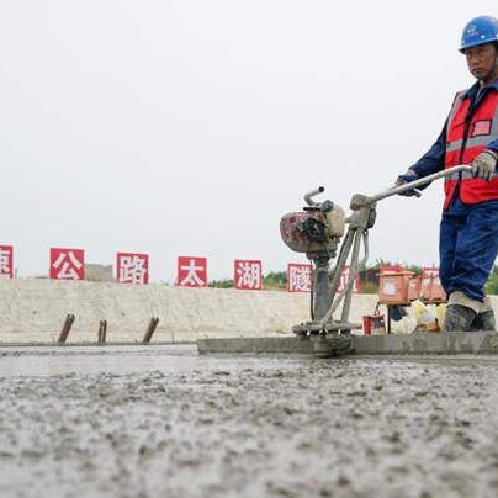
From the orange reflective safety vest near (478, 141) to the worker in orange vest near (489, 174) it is 0.4 m.
